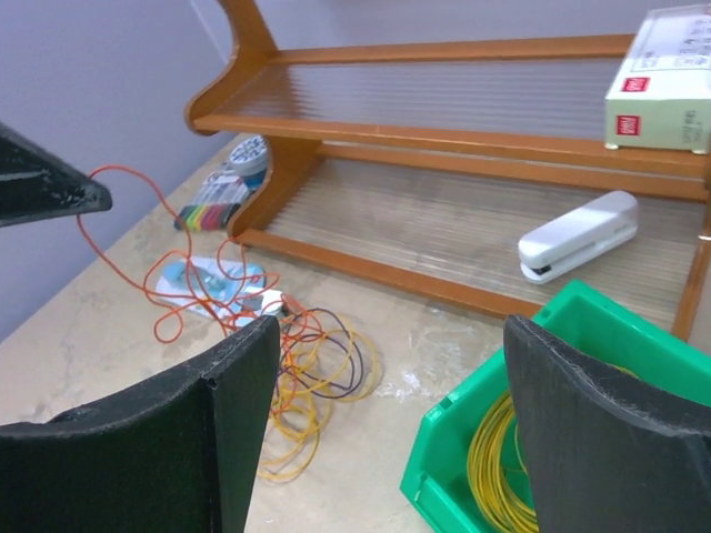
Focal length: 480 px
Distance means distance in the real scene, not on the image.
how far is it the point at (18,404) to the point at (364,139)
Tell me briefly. ~511mm
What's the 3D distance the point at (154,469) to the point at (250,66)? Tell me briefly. Best guess: 561mm.
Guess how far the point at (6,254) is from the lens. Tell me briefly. I'd estimate 705mm.
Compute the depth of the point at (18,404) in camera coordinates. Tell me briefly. The point at (18,404) sits about 580mm away.
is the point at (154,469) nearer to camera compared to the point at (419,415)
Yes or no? yes
